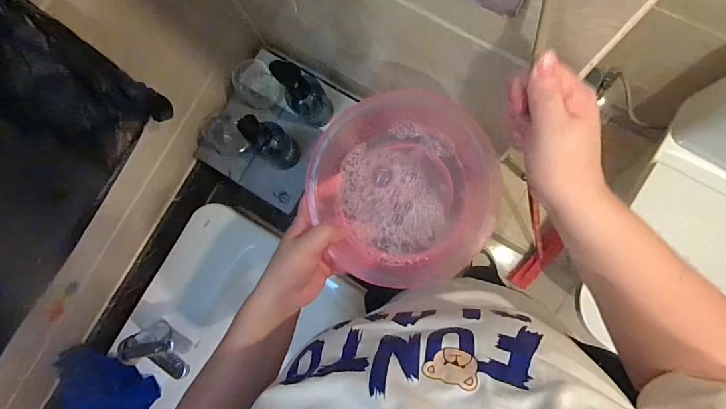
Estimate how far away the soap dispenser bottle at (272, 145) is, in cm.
68.3
